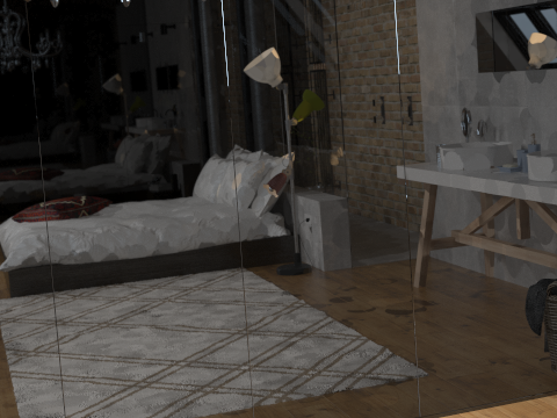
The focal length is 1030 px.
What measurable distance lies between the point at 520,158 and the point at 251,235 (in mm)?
1134

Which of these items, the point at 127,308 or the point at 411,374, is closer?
the point at 127,308

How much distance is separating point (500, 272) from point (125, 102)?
5.28 ft

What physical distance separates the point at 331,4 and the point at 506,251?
120 centimetres

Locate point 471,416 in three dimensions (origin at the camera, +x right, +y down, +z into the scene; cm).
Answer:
(76, 81, 401)

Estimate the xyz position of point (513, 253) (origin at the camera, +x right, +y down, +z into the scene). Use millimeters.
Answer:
(936, 178, 4058)

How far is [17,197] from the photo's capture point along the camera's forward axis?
3.48 m

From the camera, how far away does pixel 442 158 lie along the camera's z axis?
3.92 metres

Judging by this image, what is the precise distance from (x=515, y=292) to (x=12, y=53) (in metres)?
2.11

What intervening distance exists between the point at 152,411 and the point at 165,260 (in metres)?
0.54

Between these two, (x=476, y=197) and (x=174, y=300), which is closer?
(x=174, y=300)

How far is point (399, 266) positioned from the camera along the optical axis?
12.8ft

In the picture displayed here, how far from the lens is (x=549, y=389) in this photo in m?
4.17

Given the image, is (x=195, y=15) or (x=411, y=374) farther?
(x=411, y=374)

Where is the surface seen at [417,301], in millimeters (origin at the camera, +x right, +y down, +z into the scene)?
(535, 355, 3952)

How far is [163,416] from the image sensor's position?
3.70m

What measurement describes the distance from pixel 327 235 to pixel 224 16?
881 millimetres

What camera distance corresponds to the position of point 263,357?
3791 mm

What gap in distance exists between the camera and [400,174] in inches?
153

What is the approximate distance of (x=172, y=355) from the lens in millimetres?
3691

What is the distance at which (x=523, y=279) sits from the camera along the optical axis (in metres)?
4.08
